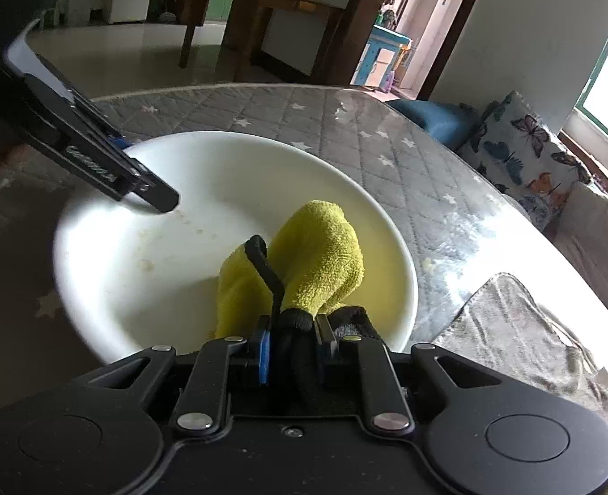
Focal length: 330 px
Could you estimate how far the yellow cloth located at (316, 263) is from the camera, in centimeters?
I'd estimate 14.1 cm.
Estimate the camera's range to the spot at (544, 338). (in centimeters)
It's roughly 28.7 cm from the lens.
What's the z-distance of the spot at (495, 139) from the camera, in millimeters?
I'd estimate 1386 mm.
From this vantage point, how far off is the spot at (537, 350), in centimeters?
27.0 cm from the camera.
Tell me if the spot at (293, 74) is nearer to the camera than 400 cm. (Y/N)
Y
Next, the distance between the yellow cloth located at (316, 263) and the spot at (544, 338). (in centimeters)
I get 31.0 cm.
